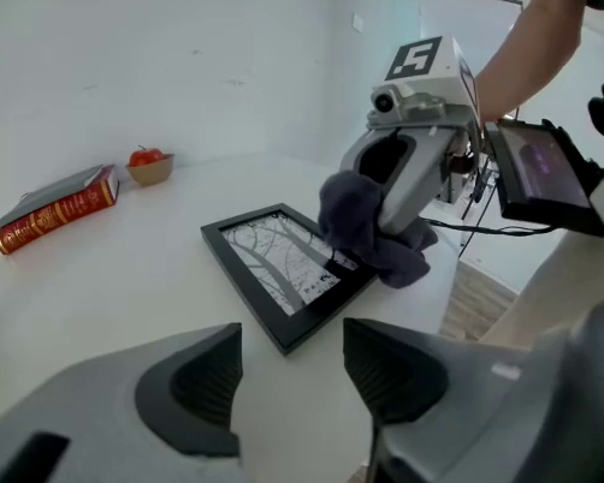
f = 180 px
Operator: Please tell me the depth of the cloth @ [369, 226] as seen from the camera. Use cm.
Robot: 10.9 cm.
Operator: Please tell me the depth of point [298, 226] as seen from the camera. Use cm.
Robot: 21.1 cm.
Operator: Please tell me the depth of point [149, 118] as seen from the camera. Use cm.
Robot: 30.4 cm.
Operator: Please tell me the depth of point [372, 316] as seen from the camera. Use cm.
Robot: 13.5 cm.
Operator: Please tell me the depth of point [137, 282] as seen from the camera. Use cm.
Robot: 12.6 cm.
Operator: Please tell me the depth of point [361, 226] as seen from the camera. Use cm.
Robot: 10.8 cm.
